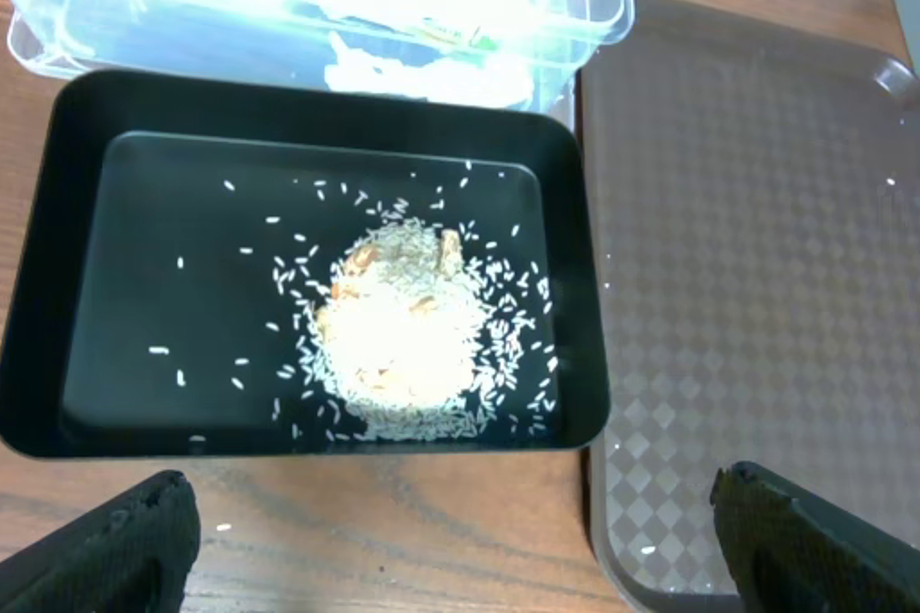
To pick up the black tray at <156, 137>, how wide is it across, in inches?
roughly 7.4 in
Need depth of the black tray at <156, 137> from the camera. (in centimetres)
roughly 31.9 cm
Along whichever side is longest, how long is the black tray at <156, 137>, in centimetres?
roughly 27.4 cm
